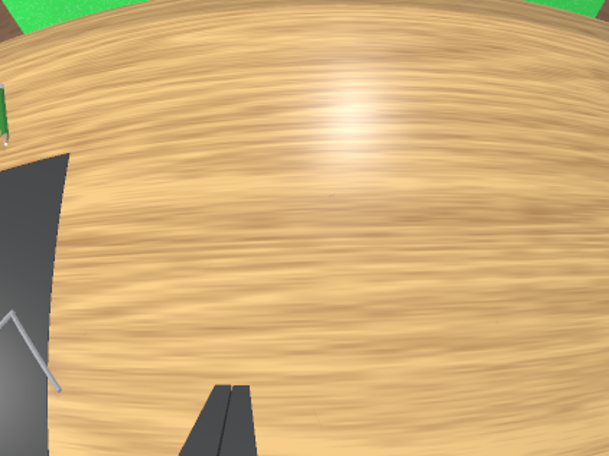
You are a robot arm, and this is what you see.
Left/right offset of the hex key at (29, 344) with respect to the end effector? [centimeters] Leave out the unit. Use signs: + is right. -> -16.7
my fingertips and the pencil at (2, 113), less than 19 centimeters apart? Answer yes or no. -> No
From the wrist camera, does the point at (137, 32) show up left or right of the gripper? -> left
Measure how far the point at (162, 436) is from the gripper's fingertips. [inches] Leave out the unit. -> 5.0
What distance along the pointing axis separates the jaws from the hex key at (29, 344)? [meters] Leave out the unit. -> 0.119
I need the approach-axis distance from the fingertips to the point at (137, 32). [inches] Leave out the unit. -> 11.2
